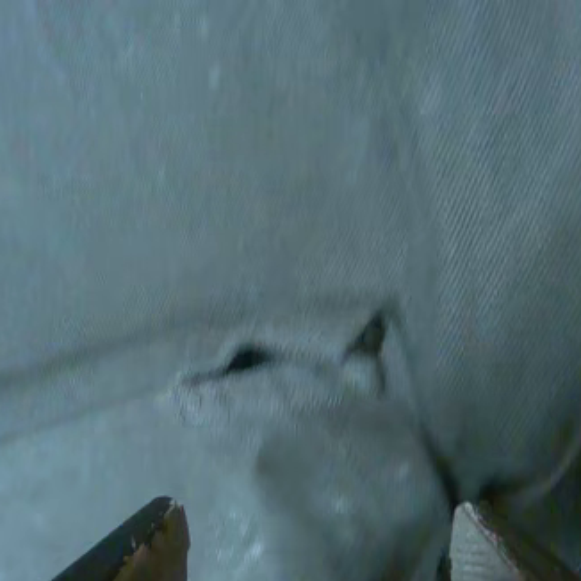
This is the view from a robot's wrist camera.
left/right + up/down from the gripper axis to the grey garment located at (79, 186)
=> Left by 0.062 m and up by 0.040 m.
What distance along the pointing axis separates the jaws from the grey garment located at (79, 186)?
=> 0.077 m.
